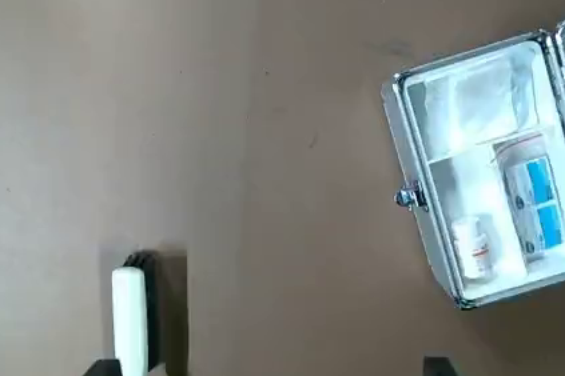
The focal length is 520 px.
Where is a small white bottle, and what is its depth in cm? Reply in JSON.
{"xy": [469, 236], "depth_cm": 52.1}
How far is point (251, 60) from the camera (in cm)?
61.7
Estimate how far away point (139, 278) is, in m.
0.59
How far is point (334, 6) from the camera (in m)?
0.61
